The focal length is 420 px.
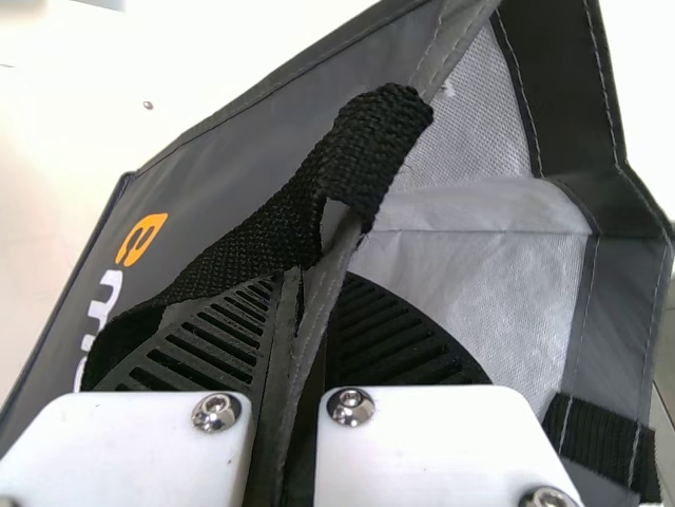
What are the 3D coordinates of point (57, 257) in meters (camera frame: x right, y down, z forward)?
(-0.334, 0.005, 0.488)

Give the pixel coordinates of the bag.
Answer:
[244,127]

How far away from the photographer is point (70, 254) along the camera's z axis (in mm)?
499

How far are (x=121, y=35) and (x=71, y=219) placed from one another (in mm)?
328

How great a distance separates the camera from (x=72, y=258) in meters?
0.498

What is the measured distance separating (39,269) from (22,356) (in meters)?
0.098

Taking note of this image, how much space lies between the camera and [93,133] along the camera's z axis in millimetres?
565

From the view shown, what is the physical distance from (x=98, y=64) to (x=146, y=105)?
8.0cm

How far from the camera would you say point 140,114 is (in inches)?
24.67

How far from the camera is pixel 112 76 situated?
2.010 ft

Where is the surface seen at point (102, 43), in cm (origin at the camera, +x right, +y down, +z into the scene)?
(-35.5, -31.5, 61.9)

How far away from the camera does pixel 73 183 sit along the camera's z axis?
0.526 m

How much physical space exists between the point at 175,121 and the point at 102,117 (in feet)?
0.360

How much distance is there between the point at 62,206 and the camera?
510 mm

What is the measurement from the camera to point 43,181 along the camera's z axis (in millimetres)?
504
